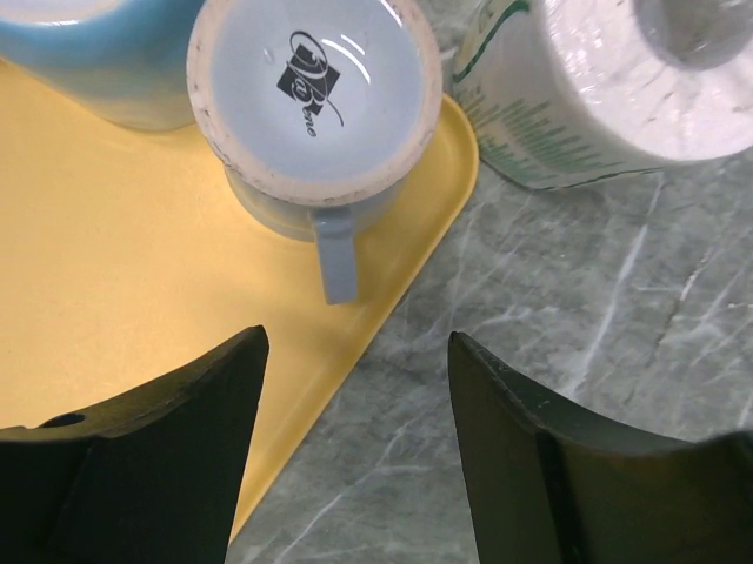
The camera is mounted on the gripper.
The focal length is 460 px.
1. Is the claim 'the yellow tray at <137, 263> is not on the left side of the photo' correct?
no
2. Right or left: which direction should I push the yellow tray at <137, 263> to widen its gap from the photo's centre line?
left
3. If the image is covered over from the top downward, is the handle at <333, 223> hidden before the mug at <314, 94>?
no
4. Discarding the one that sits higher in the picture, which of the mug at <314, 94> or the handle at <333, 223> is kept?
the handle
